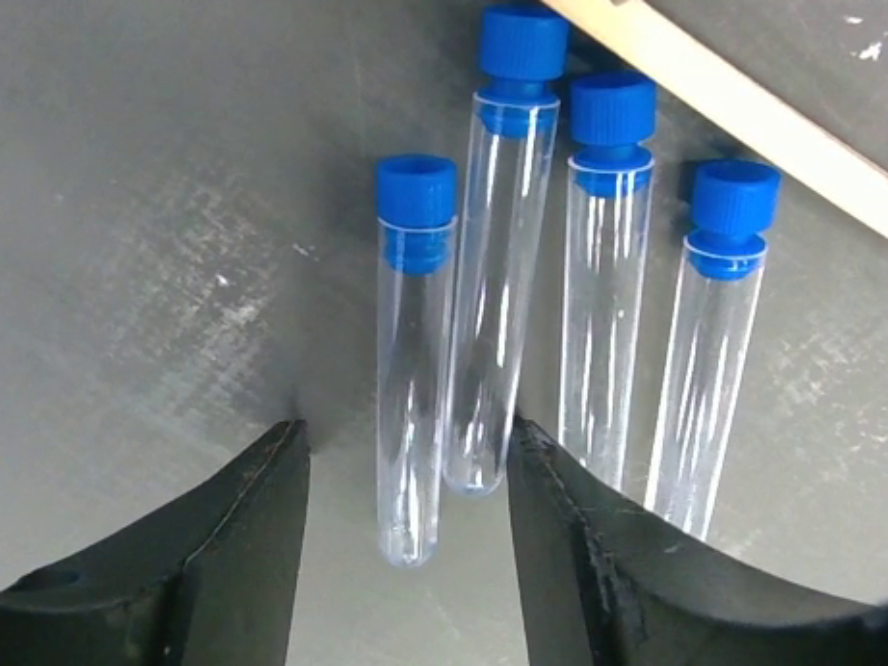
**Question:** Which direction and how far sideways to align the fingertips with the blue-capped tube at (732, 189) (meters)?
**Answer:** About 0.050m to the right, I think.

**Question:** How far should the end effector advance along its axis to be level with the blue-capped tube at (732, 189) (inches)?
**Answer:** Roughly 0.4in.

